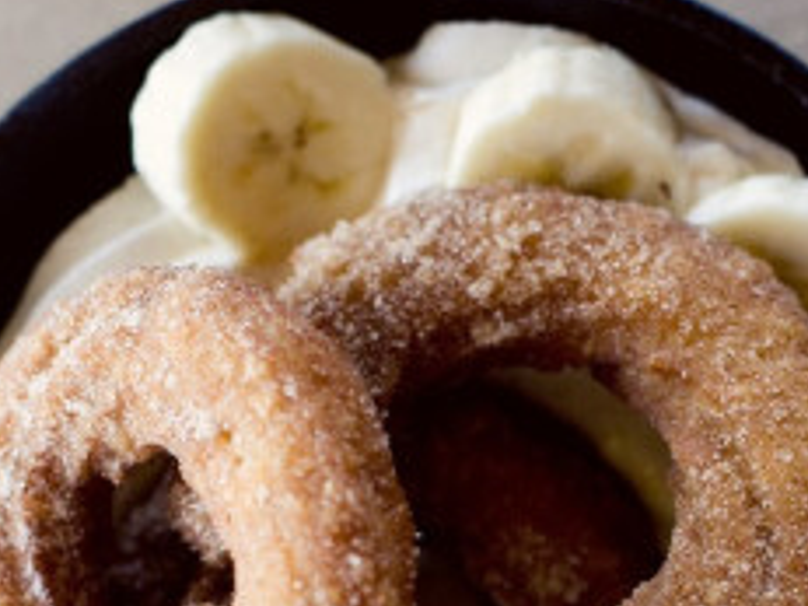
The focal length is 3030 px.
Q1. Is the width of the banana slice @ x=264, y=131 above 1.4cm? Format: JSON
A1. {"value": true}

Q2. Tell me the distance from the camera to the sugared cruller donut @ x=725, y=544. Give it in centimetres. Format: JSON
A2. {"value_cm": 37.4}

